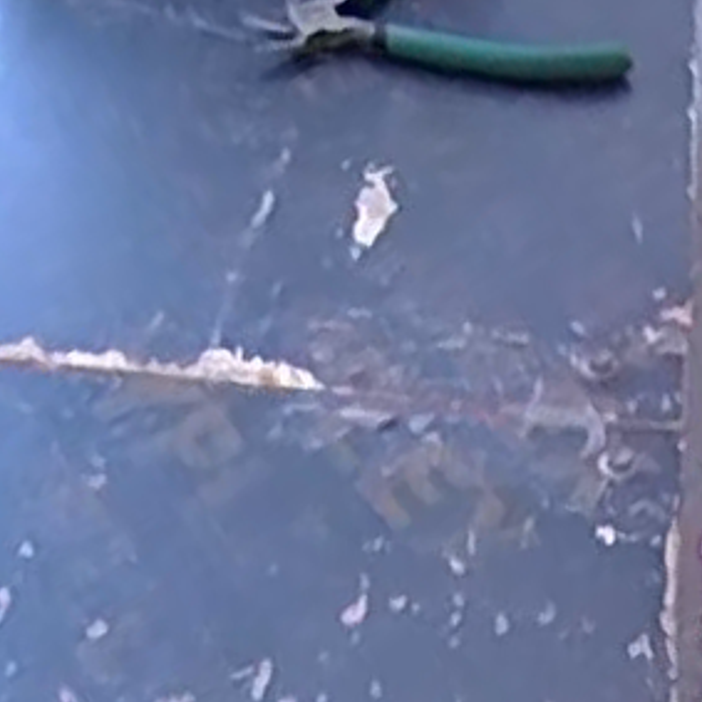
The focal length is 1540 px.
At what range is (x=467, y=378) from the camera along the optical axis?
1.622 feet

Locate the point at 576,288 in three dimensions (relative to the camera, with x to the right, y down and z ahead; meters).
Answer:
(0.077, -0.021, 0.520)

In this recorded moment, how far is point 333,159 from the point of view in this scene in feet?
1.909

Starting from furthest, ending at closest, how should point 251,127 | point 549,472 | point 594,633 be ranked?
point 251,127, point 549,472, point 594,633

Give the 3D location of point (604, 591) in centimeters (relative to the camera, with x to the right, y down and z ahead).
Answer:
(7.2, 6.9, 43.4)

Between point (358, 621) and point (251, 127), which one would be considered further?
point (251, 127)

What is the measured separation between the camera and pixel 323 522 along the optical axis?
0.460 m

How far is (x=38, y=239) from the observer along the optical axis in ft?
1.819

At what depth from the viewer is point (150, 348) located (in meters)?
0.513

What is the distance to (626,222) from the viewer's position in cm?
54.5

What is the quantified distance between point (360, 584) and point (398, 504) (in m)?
0.031

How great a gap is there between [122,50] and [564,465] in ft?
0.921

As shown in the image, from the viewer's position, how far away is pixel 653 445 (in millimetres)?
470

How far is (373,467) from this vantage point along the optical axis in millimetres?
473

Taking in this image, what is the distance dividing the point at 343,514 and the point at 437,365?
0.216 ft

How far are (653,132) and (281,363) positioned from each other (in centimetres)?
18.4

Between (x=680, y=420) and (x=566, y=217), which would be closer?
(x=680, y=420)

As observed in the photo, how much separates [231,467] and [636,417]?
0.126 meters

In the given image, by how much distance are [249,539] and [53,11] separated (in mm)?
301

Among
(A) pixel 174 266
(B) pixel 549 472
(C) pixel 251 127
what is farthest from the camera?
(C) pixel 251 127

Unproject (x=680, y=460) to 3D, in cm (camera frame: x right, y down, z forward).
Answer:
(10.1, 3.3, 46.4)

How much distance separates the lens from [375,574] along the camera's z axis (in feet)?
1.457

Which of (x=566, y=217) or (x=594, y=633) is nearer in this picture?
(x=594, y=633)
